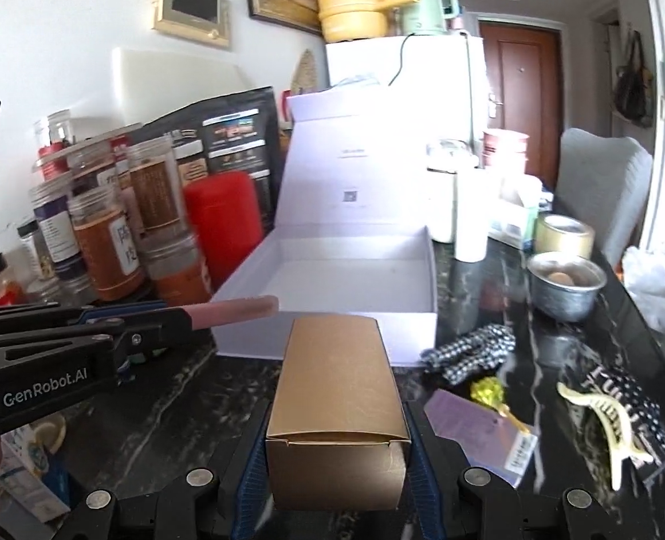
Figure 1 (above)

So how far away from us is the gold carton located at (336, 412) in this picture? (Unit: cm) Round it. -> 10
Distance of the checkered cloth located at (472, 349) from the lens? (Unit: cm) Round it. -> 29
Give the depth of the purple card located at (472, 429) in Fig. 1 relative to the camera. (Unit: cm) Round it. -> 22
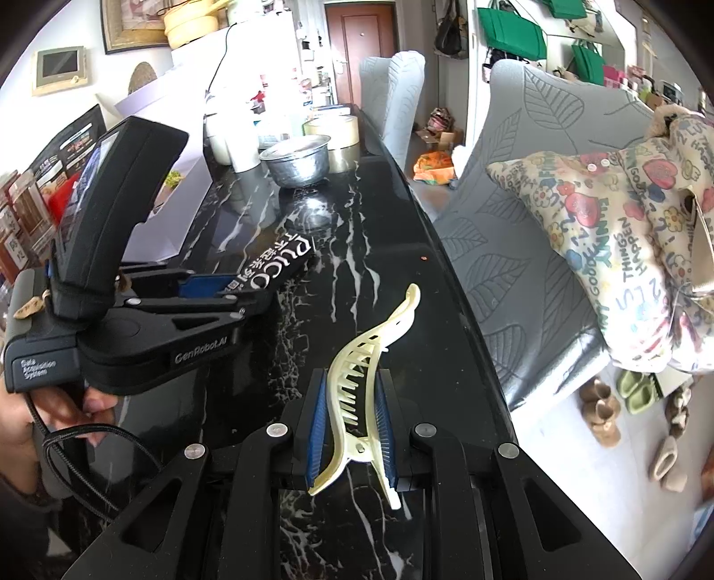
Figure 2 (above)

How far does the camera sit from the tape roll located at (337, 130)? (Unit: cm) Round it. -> 41
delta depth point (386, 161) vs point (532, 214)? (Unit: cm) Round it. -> 17
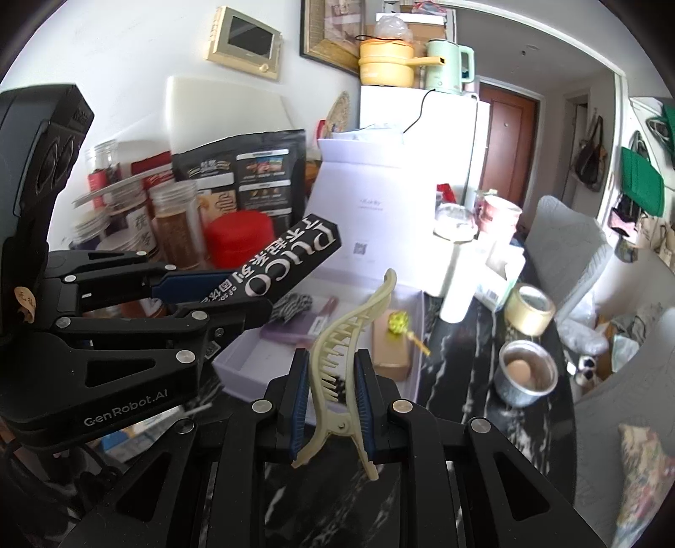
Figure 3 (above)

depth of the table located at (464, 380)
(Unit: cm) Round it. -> 31
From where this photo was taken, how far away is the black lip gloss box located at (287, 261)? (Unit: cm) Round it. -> 15
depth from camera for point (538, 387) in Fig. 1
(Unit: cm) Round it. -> 26
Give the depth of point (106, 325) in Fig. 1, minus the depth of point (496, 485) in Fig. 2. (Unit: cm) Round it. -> 6
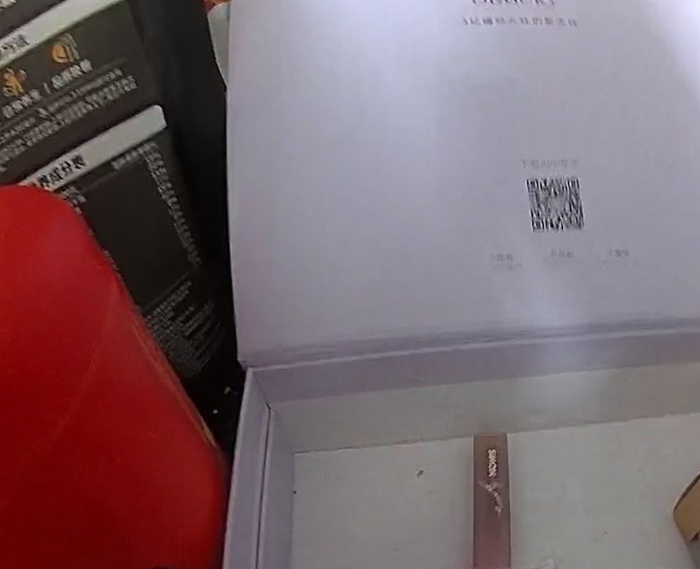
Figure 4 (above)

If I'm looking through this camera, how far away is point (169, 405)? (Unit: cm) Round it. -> 13
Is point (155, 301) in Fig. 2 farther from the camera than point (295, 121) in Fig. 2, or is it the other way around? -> point (295, 121) in Fig. 2
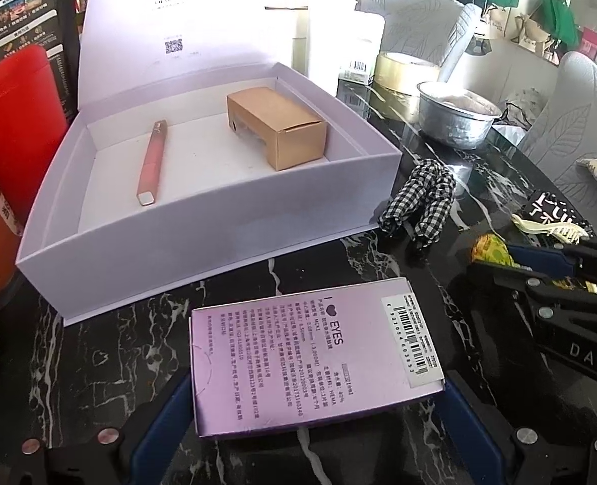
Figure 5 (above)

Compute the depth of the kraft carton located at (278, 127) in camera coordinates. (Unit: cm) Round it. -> 22
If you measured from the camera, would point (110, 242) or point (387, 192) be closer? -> point (110, 242)
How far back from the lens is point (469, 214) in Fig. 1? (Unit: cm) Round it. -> 46
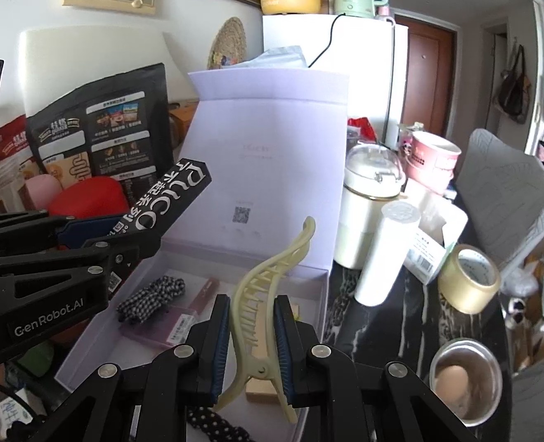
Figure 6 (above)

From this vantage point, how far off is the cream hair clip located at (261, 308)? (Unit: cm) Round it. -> 11
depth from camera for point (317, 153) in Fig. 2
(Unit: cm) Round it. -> 29
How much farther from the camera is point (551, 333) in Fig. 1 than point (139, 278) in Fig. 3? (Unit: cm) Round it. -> 21
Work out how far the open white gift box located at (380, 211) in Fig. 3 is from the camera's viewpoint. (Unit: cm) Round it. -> 42
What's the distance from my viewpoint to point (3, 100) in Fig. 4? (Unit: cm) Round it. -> 14
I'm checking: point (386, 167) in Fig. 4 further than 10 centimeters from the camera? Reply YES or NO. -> YES
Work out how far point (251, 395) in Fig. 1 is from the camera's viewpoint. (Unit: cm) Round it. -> 29
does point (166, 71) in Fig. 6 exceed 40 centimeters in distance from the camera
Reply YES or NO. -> YES
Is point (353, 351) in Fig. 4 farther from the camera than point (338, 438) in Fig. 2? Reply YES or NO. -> YES
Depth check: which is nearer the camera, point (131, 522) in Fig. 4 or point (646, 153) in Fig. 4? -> point (131, 522) in Fig. 4
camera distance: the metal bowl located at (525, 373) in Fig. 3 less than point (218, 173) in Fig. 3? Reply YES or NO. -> YES
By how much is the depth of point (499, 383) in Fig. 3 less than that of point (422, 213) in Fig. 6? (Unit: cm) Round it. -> 5
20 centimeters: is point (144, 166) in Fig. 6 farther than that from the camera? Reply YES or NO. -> YES
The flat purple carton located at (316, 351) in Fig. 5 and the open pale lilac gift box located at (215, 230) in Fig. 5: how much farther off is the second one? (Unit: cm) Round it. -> 5
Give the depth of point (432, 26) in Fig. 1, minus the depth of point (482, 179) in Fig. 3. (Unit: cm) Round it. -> -211
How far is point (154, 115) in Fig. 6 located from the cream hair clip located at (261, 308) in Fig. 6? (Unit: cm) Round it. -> 28
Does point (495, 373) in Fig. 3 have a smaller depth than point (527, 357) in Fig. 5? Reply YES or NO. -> NO
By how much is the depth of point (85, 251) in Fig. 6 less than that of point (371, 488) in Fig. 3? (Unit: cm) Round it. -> 11
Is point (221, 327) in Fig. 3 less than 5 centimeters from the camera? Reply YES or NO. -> NO
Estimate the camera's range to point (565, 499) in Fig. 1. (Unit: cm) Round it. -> 5
